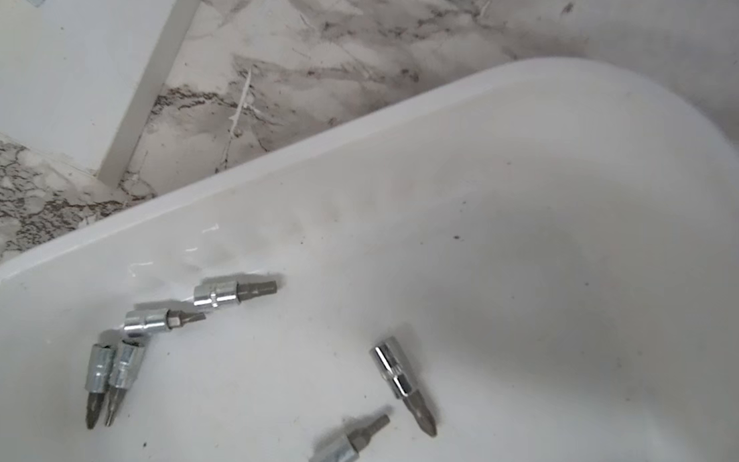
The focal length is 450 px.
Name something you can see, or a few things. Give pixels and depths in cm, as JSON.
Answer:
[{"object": "storage box", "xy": [5, 289], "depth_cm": 12.6}]

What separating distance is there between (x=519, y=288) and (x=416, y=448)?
7.0 centimetres

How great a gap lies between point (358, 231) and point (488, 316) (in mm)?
59

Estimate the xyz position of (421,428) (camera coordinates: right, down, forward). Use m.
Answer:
(0.019, 0.071, 0.175)

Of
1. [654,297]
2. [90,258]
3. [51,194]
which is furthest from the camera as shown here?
[51,194]

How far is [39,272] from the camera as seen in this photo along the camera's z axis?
0.422ft

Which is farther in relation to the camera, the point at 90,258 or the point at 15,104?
the point at 15,104

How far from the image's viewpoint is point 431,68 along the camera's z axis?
20.4cm

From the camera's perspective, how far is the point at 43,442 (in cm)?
15.4

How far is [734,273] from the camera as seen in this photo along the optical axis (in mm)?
133

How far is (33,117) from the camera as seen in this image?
7.27 inches

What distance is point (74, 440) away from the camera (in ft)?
0.56

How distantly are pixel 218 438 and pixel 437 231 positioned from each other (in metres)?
0.12

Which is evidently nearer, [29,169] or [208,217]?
[208,217]

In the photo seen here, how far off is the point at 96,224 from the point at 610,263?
18.0 cm

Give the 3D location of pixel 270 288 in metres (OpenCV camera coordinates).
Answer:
(-0.042, 0.023, 0.183)

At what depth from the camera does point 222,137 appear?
0.651 ft

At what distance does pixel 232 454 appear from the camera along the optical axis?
17.3 cm
